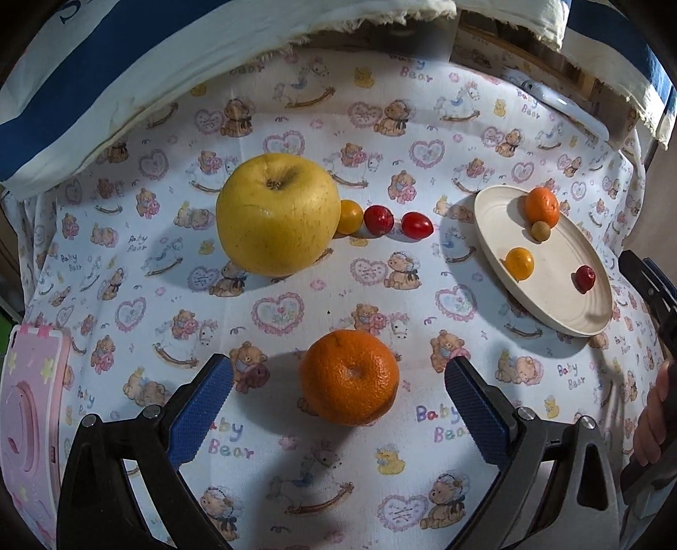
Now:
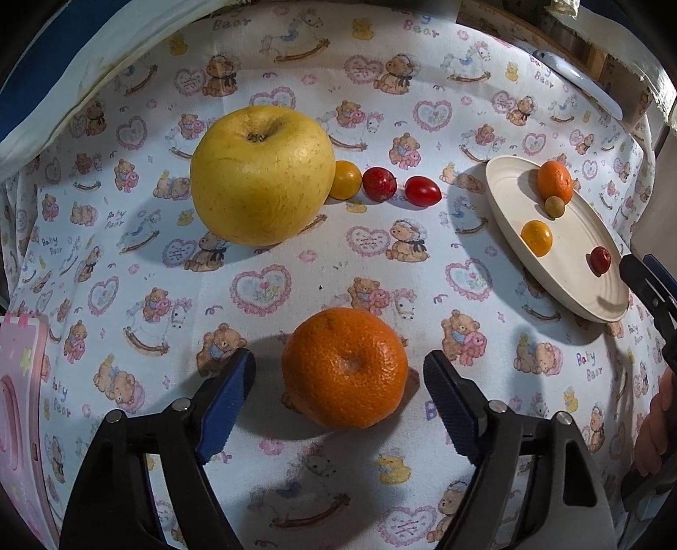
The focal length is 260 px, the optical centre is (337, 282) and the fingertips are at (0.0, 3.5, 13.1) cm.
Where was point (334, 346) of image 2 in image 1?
[341, 359]
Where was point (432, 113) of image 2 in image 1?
[426, 151]
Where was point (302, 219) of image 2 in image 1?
[313, 255]
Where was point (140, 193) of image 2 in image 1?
[161, 220]
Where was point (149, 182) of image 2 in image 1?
[170, 211]
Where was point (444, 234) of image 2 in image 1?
[435, 264]
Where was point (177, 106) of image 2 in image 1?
[197, 143]
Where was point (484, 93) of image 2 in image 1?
[474, 130]
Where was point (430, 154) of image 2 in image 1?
[425, 189]
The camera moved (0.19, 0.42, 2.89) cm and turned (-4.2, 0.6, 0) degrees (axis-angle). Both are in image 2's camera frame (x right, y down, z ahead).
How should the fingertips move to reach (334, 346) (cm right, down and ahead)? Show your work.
In image 1: (341, 359)
Lens distortion: small
With the camera's turn undone = (341, 359) rotated by (4.2, -0.6, 0) degrees = (338, 339)
Disparity in y = 339 - 346 = -7 px, too small to triangulate
Estimated depth: about 8.8 cm
Right of the camera = (x - centre x) * depth / focal length = (334 - 337) * 8.8 / 260 = -0.1 cm
Down from the camera = (y - centre y) * depth / focal length = (346 - 282) * 8.8 / 260 = 2.2 cm
Offset = (right, down, depth) - fingertips = (-0.1, 2.2, 8.8) - (0.0, 3.5, 13.1) = (-0.1, -1.3, -4.3) cm
If I closed now, would that point be between the fingertips? no
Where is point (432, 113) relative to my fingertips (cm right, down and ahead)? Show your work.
In image 1: (426, 151)
Lens distortion: too large to triangulate
Estimated depth: about 17.4 cm
Right of the camera: about 8.0 cm
Down from the camera: about -14.2 cm
Offset = (right, down, depth) - fingertips = (8.0, -14.2, 17.4) - (0.0, 3.5, 13.1) = (8.0, -17.7, 4.3) cm
If I closed now, would that point be between the fingertips? no
